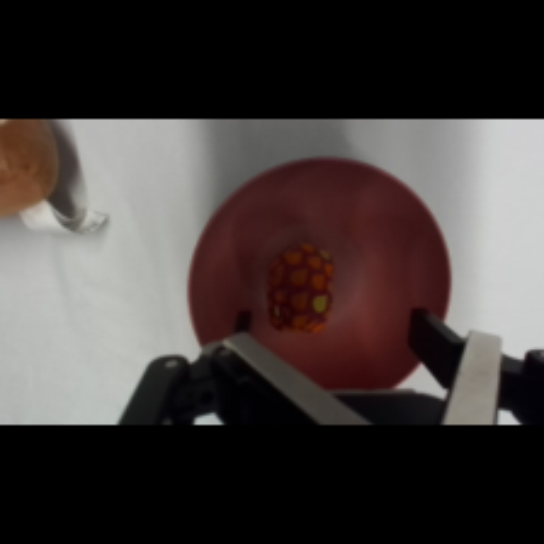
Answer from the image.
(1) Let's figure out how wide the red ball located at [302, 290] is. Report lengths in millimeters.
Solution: Approximately 43 millimeters
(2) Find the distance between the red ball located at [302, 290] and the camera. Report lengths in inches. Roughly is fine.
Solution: Approximately 8 inches
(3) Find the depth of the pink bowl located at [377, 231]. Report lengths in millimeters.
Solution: Approximately 223 millimeters
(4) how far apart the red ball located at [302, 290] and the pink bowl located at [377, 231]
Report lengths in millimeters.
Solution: Approximately 79 millimeters
